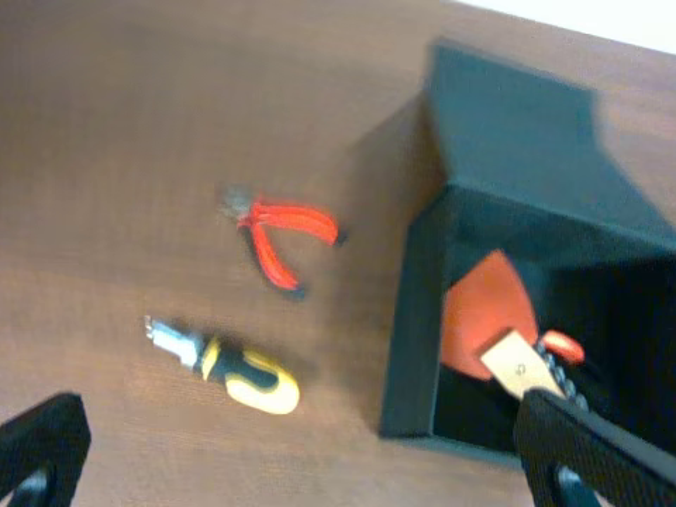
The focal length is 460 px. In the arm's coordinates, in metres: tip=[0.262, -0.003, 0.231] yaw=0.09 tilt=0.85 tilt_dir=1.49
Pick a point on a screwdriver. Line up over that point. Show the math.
Screwdriver: pixel (262, 386)
Spot straight below the gripper: (237, 428)
Gap right in the picture ~ 0.014 m
Gap up in the picture ~ 0.027 m
Picture right, in the arm's axes = (cos(yaw), sin(yaw)) = (cos(0.09), sin(0.09)) = (0.996, 0.090)
Picture up, in the arm's axes = (-sin(yaw), cos(yaw)) = (-0.090, 0.996)
Move = gap right * picture right + gap up * picture up = 0.014 * (0.996, 0.090) + 0.027 * (-0.090, 0.996) = (0.012, 0.028) m
New position = tip + move = (0.262, -0.003) + (0.012, 0.028) = (0.274, 0.025) m
Distance to move = sqrt(0.012**2 + 0.028**2) = 0.030 m
Lined up before moving (within 0.02 m)? 0.030 >= 0.02, so no
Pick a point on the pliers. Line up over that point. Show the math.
Pliers: pixel (296, 217)
Spot straight below the gripper: (237, 428)
Gap right in the picture ~ 0.039 m
Gap up in the picture ~ 0.164 m
Picture right, in the arm's axes = (cos(yaw), sin(yaw)) = (cos(0.09), sin(0.09)) = (0.996, 0.090)
Picture up, in the arm's axes = (-sin(yaw), cos(yaw)) = (-0.090, 0.996)
Move = gap right * picture right + gap up * picture up = 0.039 * (0.996, 0.090) + 0.164 * (-0.090, 0.996) = (0.024, 0.167) m
New position = tip + move = (0.262, -0.003) + (0.024, 0.167) = (0.286, 0.164) m
Distance to move = sqrt(0.024**2 + 0.167**2) = 0.169 m
Lined up before moving (within 0.02 m)? 0.169 >= 0.02, so no
